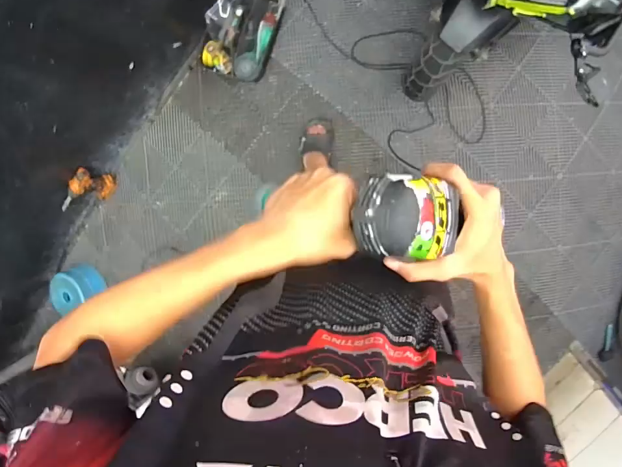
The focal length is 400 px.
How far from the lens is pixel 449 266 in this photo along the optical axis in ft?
1.22

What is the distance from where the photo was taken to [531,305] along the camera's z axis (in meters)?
1.48

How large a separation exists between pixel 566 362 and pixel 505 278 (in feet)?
4.62

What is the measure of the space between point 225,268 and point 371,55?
126.8cm

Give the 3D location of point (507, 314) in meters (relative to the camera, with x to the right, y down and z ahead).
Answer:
(0.212, 0.091, 0.390)

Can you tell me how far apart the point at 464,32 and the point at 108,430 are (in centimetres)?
101.4

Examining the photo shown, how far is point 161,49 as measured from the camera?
1.28m

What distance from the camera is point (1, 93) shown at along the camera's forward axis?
2.514 feet

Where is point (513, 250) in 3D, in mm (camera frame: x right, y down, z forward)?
(794, 86, 1433)

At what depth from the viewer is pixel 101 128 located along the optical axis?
1.38 m

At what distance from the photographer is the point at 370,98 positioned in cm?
141.5

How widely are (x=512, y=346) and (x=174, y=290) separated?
355 mm

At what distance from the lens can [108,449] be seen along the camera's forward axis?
0.691ft

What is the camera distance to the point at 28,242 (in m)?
1.40

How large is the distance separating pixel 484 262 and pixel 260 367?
0.23 metres

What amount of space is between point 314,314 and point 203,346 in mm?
112

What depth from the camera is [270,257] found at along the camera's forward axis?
35.8 centimetres

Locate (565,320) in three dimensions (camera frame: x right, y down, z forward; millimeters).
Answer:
(1090, 402, 1437)
